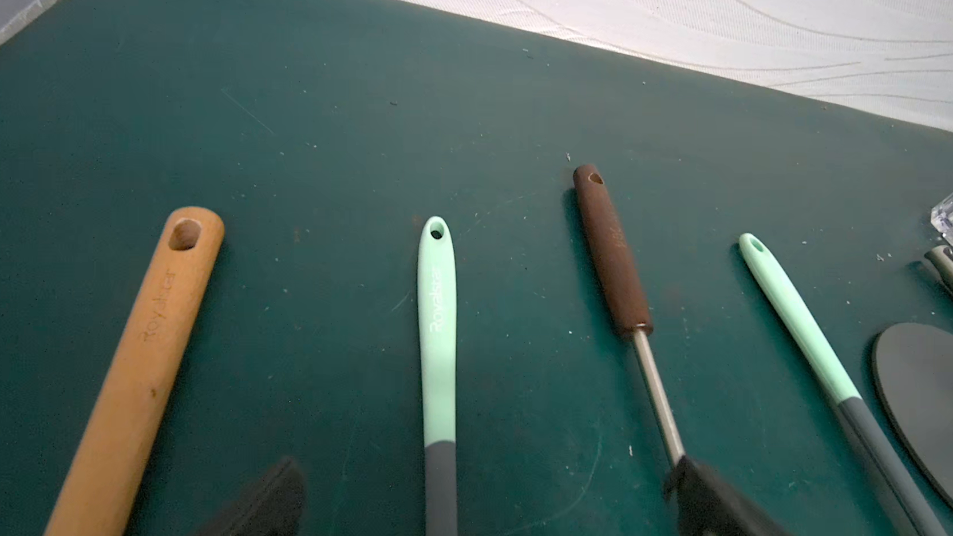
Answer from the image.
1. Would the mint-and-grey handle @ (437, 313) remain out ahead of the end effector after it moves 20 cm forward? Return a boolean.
false
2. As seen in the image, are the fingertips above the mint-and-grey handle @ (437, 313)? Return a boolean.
false
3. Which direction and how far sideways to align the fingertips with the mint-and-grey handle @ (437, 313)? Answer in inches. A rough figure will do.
left by 1 in
